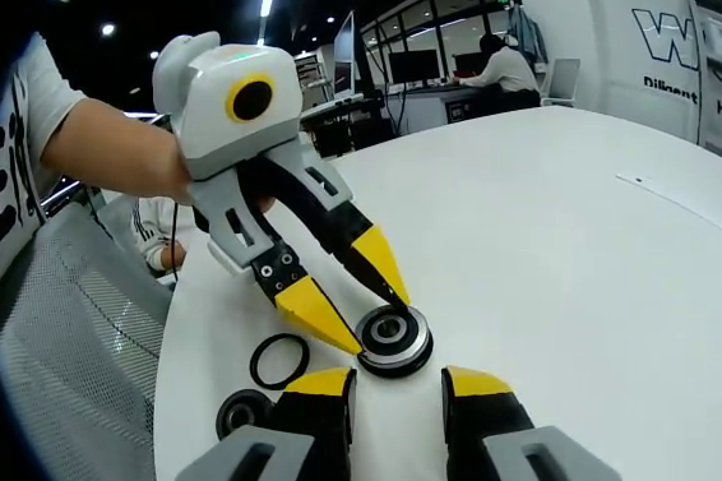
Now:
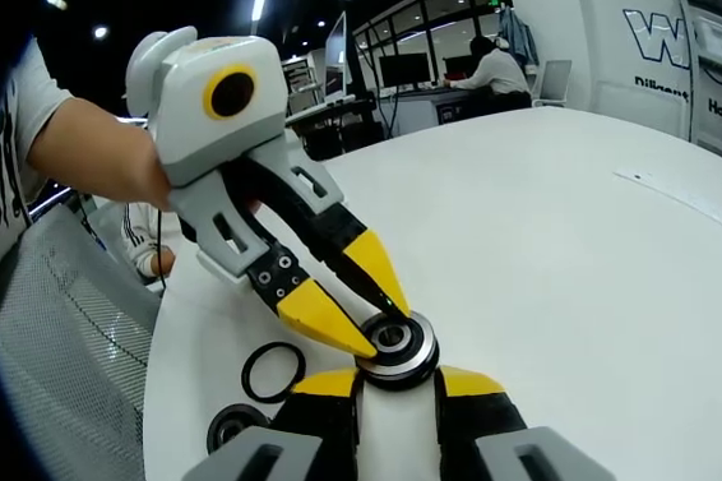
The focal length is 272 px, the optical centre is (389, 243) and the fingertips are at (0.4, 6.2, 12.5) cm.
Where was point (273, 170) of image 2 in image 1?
[288, 169]
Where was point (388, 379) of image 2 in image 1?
[384, 367]
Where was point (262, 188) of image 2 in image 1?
[277, 185]
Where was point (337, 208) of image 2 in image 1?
[346, 206]
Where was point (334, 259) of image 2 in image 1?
[343, 252]
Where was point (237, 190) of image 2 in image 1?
[251, 188]
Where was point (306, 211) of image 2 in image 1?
[319, 207]
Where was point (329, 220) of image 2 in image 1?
[339, 216]
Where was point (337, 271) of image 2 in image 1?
[345, 263]
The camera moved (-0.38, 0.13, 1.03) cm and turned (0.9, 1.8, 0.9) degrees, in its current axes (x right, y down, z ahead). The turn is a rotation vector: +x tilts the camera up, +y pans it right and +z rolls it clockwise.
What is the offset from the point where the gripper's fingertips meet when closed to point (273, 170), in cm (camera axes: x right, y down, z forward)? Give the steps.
Same point in image 1: (288, 169)
Lens distortion: small
Without the rotation = (288, 169) rotated by (-0.9, -1.8, -0.9) degrees = (277, 174)
Shift in x = 277 - 273 = 4 px, too small to triangulate
Depth ≈ 13.6 cm
Right of the camera ≈ -6.4 cm
Down from the camera ≈ -4.0 cm
Offset = (right, down, depth) - fingertips = (-6.4, -4.0, 13.6) - (0.4, 6.2, 12.5) = (-6.8, -10.2, 1.1) cm
Between the fingers? no
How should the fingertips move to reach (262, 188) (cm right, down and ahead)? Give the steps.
Same point in image 1: (277, 185)
Lens distortion: small
Without the rotation = (277, 185) rotated by (-0.9, -1.8, -0.9) degrees = (266, 191)
Shift in x = 266 - 262 = 4 px, too small to triangulate
Depth ≈ 14.7 cm
Right of the camera ≈ -7.6 cm
Down from the camera ≈ -3.3 cm
Offset = (right, down, depth) - fingertips = (-7.6, -3.3, 14.7) - (0.4, 6.2, 12.5) = (-8.0, -9.5, 2.2) cm
Between the fingers? no
